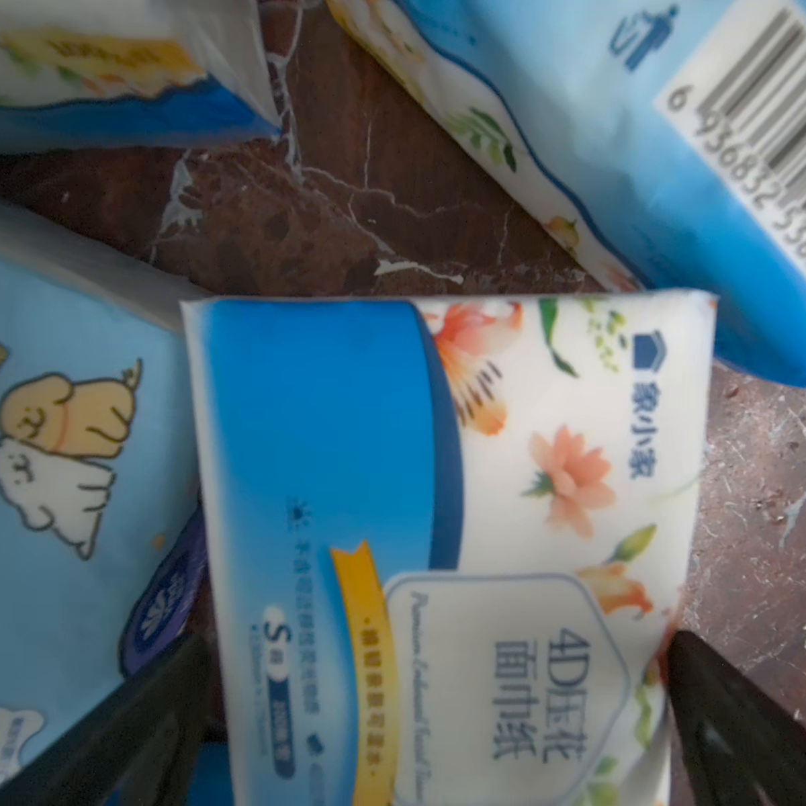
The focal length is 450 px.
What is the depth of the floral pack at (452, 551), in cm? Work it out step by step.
Physical size ≈ 8.2 cm
Endpoints: (209, 556), (688, 548)
Apparent size = sqrt((688 - 209)^2 + (556 - 548)^2) = 479 px
Distance from the camera = focal length * physical size / apparent size = 450 * 8.2 / 479 = 7.7 cm
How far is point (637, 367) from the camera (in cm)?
7.2
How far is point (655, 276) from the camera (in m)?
0.093
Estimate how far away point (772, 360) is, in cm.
8.4
